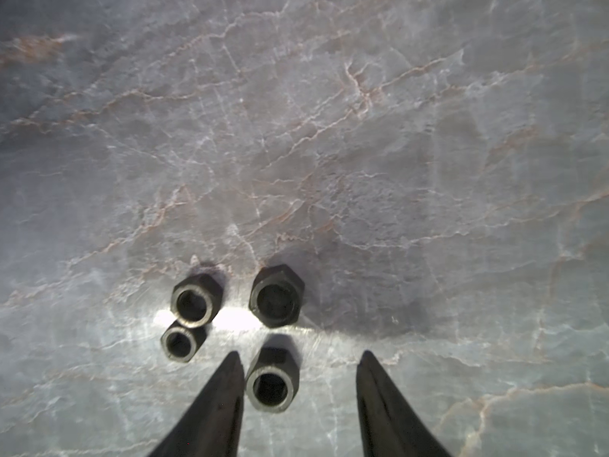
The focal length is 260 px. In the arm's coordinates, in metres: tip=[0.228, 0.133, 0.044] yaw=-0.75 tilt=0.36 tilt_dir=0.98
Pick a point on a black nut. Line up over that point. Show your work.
Black nut: pixel (271, 381)
Going straight down, the gripper lands at: (301, 325)
Error right in the picture ≈ -0.015 m
Error up in the picture ≈ -0.025 m
Picture right, in the arm's axes = (cos(yaw), sin(yaw)) = (cos(-0.75), sin(-0.75)) = (0.732, -0.682)
Picture up, in the arm's axes = (-sin(yaw), cos(yaw)) = (0.682, 0.732)
Move = error right × picture right + error up × picture up = -0.015 × (0.732, -0.682) + (-0.025) × (0.682, 0.732) = (-0.028, -0.008) m
Goal = tip + move = (0.228, 0.133) + (-0.028, -0.008) = (0.200, 0.125) m
Distance to move = √((-0.028)² + (-0.008)²) = 0.029 m
Lined up before moving (within 0.02 m)? 0.029 ≥ 0.02, so no
